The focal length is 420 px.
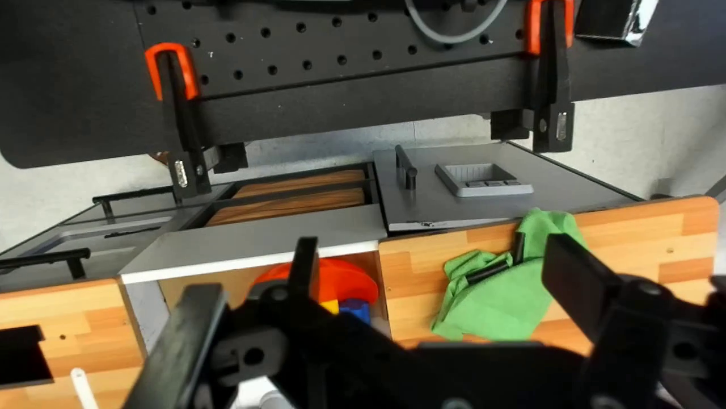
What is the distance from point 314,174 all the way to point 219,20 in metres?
0.726

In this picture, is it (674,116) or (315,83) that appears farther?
(674,116)

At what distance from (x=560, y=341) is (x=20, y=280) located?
0.746 m

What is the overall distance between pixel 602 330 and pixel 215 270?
1.683 ft

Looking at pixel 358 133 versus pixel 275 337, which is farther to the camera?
pixel 358 133

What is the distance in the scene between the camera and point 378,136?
1.059 metres

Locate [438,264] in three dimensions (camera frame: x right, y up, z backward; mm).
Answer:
(93, -74, -519)

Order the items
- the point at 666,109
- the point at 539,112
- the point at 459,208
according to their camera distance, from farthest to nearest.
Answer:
the point at 666,109 → the point at 459,208 → the point at 539,112

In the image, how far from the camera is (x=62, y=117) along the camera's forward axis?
0.337 m

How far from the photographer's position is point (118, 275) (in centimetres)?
55.4

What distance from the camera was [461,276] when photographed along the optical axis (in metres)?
0.499

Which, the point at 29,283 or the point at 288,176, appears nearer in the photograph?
the point at 29,283

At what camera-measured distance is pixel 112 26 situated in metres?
0.313

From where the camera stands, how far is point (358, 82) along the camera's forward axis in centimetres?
33.8

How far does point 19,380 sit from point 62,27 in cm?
53.0

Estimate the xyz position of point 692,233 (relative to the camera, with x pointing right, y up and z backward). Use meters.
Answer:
(0.400, -0.033, -0.507)

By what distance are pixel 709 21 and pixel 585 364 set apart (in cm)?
37.5

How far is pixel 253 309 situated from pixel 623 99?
116.3 cm

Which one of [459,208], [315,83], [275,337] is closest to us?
[275,337]

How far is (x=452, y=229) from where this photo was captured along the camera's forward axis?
51.8 centimetres

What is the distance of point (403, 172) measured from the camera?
784 millimetres

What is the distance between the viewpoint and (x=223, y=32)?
12.44 inches

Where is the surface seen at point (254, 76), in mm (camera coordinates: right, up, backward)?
(-86, 101, -327)
